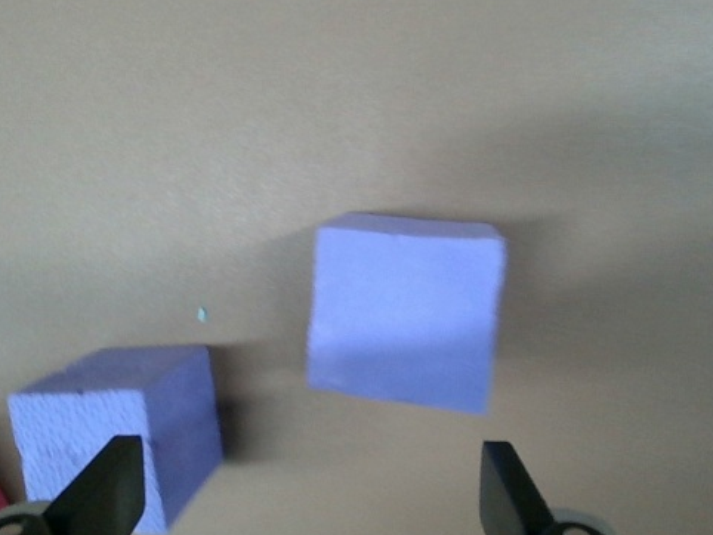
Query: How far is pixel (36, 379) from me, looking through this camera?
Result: 28.3 centimetres
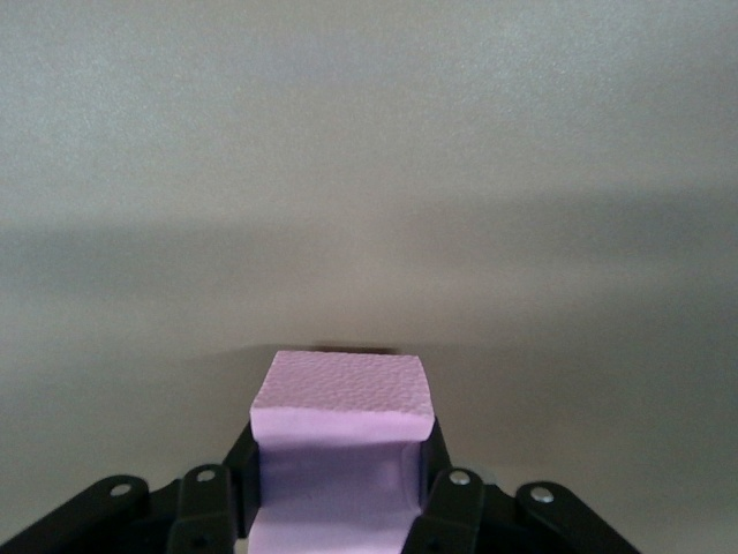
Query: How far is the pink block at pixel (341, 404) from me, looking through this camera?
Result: 14.1 centimetres
